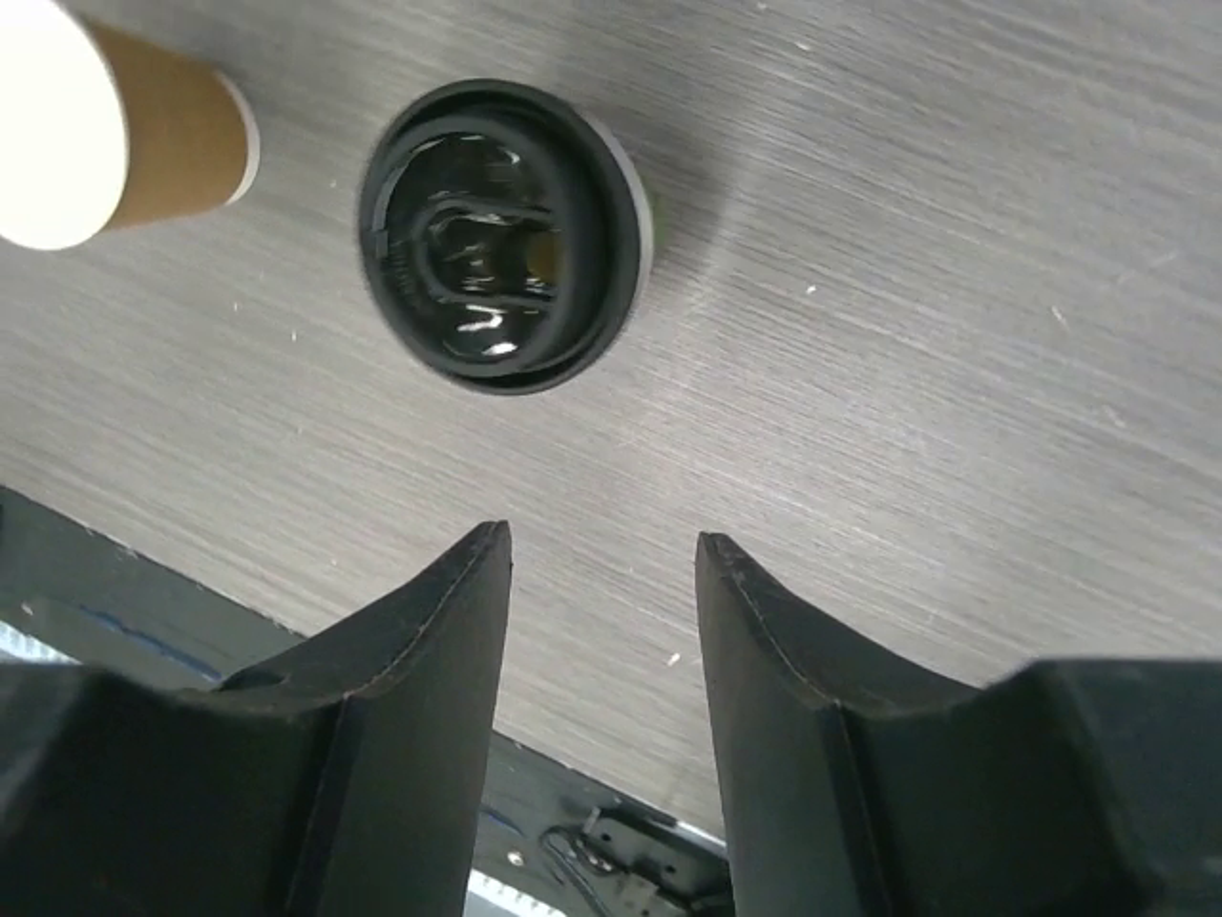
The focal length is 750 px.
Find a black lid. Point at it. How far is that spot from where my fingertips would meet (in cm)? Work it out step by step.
Where the fingertips would meet: at (600, 548), depth ~ 14.9 cm
Black lid: at (499, 228), depth ~ 20.6 cm
Forward = object depth - fingertip depth = 20.6 - 14.9 = 5.7 cm
Right of the fingertips ~ -2.9 cm
Down from the fingertips ~ -8.1 cm
Distance = sqrt(forward**2 + right**2 + down**2) = sqrt(5.7**2 + (-2.9)**2 + (-8.1)**2) = 10.3 cm
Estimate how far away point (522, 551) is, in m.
0.384
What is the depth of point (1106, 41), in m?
0.261
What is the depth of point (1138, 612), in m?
0.322
